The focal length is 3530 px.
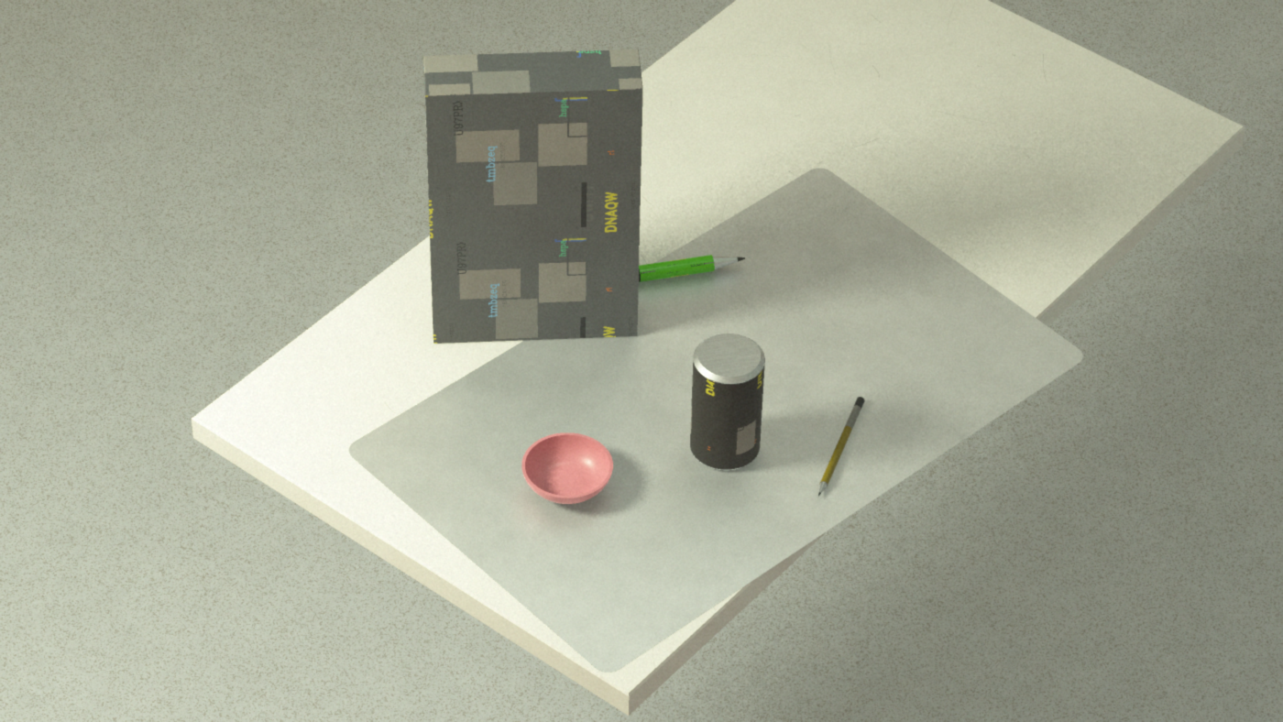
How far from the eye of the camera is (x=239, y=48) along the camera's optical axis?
483.8 centimetres

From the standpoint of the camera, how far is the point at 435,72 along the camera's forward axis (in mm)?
3225

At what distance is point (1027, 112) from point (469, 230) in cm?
68.7

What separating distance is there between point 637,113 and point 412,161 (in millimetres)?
1471

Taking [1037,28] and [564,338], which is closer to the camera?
[564,338]

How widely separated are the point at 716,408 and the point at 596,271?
0.691ft

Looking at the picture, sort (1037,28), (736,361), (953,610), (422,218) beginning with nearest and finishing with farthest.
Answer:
(736,361)
(1037,28)
(953,610)
(422,218)

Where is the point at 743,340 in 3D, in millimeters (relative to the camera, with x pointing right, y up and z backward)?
(94, 19, -3255)

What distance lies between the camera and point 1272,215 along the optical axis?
4.627 metres

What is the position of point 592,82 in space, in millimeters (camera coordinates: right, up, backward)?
(-45, 253, -3219)

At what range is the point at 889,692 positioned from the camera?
4.027m

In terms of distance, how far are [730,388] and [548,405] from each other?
22.0 cm

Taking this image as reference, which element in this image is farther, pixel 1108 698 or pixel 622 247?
pixel 1108 698

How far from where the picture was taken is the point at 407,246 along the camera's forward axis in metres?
4.555

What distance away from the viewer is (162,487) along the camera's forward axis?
4.238m

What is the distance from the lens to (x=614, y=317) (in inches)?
134.33

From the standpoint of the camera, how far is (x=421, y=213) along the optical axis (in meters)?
4.600
